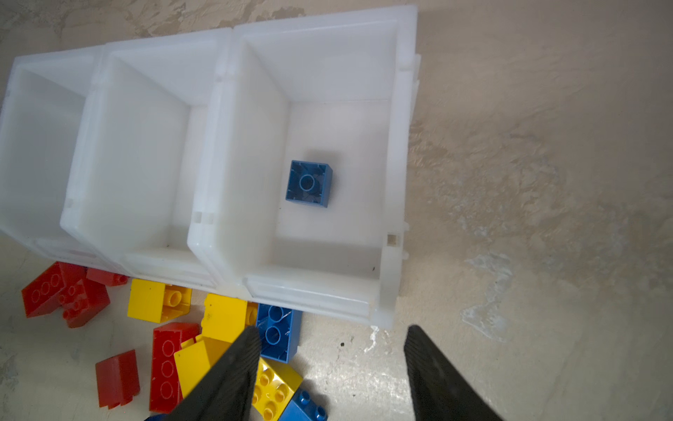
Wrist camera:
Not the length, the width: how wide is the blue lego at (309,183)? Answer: ~3.5 cm
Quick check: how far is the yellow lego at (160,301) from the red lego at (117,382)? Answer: ~10.2 cm
